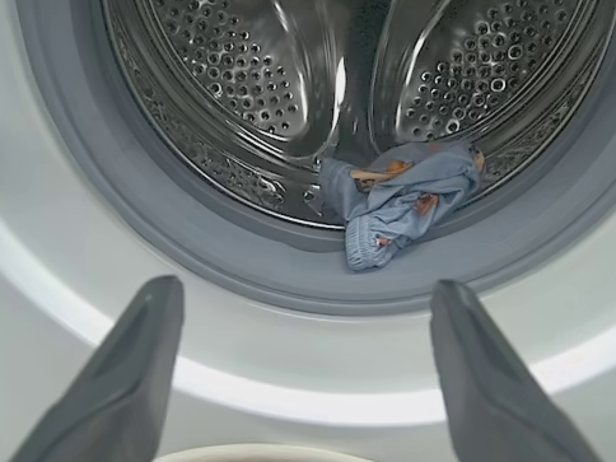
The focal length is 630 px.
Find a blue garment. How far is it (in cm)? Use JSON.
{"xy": [377, 213], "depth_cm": 42.4}
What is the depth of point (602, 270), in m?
0.37
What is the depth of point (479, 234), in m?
0.39
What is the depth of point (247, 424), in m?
0.44
